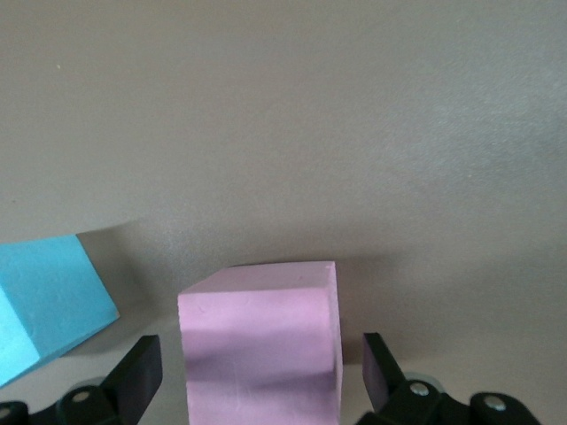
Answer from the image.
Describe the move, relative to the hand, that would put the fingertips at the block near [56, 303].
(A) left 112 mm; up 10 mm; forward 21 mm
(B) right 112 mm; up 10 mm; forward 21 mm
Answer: A
